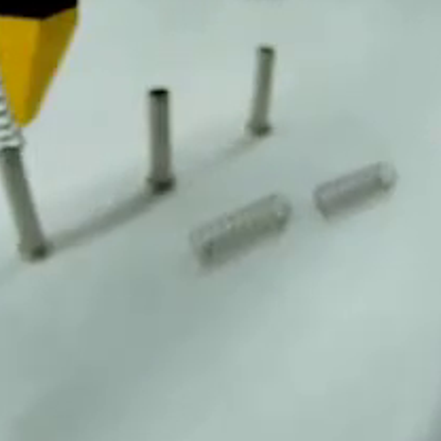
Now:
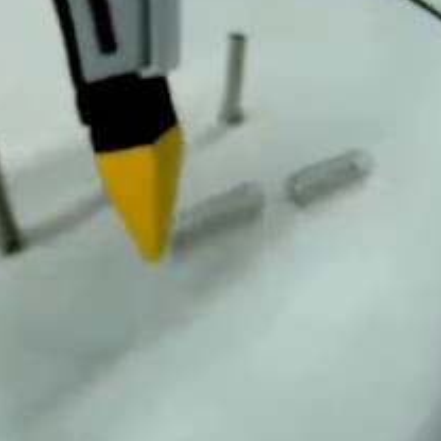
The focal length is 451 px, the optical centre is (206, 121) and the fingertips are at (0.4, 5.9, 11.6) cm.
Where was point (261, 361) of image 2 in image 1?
[283, 371]
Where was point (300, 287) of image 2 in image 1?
[323, 297]
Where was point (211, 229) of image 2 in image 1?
[238, 239]
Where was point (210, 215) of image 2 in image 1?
[238, 224]
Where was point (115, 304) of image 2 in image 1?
[137, 313]
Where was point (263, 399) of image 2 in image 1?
[283, 408]
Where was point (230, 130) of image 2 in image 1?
[258, 141]
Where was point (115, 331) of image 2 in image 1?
[136, 341]
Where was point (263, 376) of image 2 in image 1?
[284, 385]
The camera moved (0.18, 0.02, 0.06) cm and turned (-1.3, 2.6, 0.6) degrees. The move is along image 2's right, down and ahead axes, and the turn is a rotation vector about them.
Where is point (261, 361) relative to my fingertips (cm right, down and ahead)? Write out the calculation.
Same point in image 1: (283, 371)
Lens distortion: too large to triangulate
Depth by eye ≈ 15.3 cm
Right of the camera ≈ 2.1 cm
Down from the camera ≈ 9.1 cm
Offset = (right, down, depth) - fingertips = (2.1, 9.1, 15.3) - (0.4, 5.9, 11.6) = (1.7, 3.2, 3.7) cm
If I closed now, would that point be between the fingertips? no
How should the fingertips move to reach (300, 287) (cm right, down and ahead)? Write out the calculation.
Same point in image 1: (323, 297)
Lens distortion: too large to triangulate
Depth by eye ≈ 18.4 cm
Right of the camera ≈ 4.1 cm
Down from the camera ≈ 7.2 cm
Offset = (right, down, depth) - fingertips = (4.1, 7.2, 18.4) - (0.4, 5.9, 11.6) = (3.7, 1.3, 6.8) cm
If I closed now, would that point be between the fingertips? no
